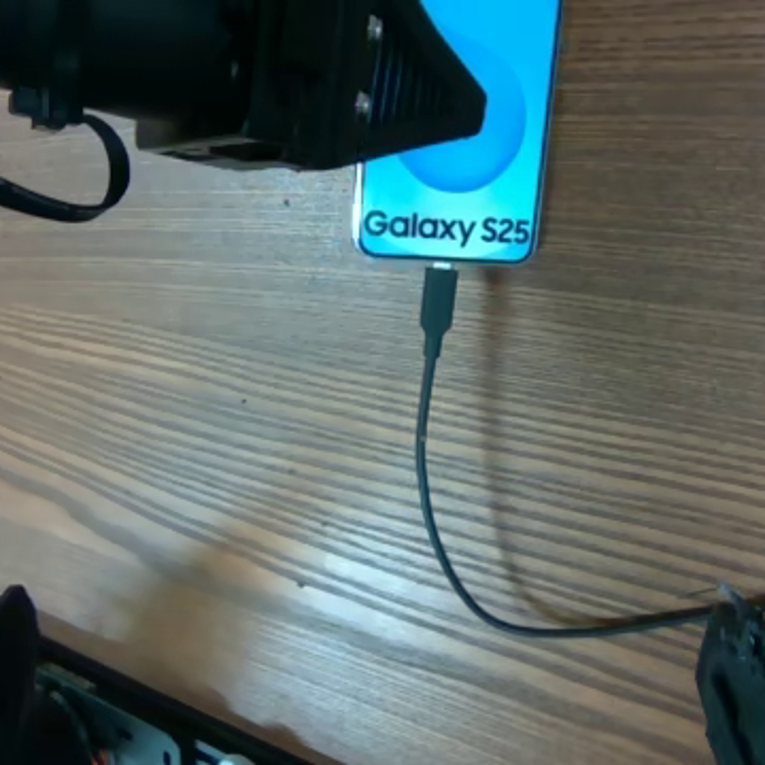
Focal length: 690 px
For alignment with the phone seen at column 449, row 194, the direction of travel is right.
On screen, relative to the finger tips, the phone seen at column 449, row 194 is higher.
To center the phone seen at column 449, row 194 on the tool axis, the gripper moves 1.1 in right and 1.1 in up.
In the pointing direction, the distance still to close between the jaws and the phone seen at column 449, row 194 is 7.7 in.
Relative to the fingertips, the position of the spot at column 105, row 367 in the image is higher.
